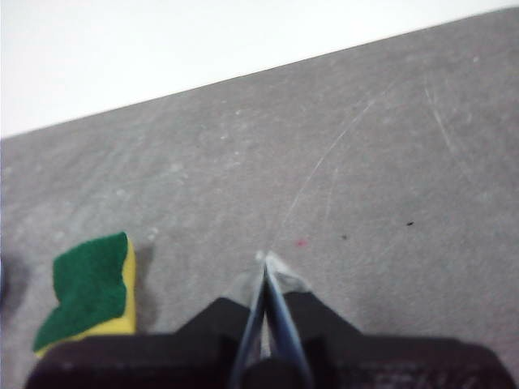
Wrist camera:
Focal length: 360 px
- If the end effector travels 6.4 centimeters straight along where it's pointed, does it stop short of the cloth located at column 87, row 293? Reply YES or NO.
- YES
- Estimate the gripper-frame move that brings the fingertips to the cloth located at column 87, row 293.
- left: 13.5 centimeters / down: 10.0 centimeters / forward: 11.8 centimeters
